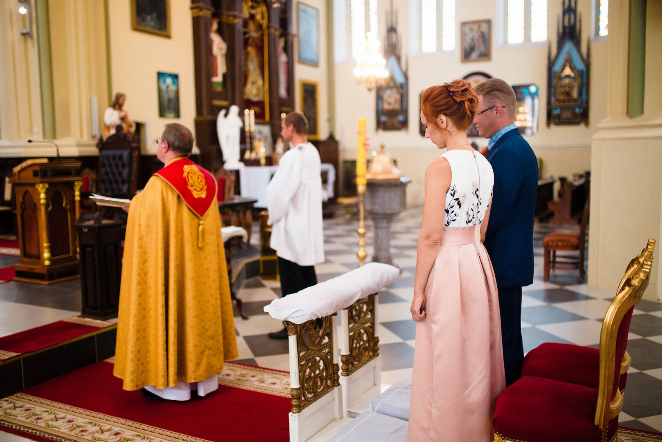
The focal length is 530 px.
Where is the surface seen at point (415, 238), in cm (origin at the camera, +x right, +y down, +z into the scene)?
(143, 30, 899)

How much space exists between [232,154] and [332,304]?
29.7ft

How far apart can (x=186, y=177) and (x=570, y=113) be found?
40.7 ft

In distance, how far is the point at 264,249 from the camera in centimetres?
618

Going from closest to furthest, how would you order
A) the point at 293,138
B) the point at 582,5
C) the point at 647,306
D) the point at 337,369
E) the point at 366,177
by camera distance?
the point at 337,369 → the point at 293,138 → the point at 647,306 → the point at 366,177 → the point at 582,5

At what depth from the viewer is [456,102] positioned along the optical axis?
6.27 feet

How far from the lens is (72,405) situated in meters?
3.07

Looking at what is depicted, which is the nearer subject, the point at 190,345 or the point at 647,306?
the point at 190,345

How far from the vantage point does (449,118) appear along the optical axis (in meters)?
1.94

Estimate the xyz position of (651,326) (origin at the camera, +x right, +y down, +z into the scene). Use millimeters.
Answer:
(2568, 848, 4234)

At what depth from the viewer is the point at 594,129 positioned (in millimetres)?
13062

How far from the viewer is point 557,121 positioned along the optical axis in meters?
13.3

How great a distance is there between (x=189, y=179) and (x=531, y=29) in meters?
13.2

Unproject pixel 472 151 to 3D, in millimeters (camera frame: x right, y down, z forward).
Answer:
(521, -258, 1951)

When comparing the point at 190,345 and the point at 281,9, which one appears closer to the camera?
the point at 190,345

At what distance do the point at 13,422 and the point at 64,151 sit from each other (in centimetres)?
648

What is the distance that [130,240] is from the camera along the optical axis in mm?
3025

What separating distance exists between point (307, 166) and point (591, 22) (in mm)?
11738

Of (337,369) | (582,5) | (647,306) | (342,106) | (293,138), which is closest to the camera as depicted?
(337,369)

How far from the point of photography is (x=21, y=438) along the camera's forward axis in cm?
270

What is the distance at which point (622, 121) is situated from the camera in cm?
532

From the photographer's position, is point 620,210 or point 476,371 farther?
point 620,210

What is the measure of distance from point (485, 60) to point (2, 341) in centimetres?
1328
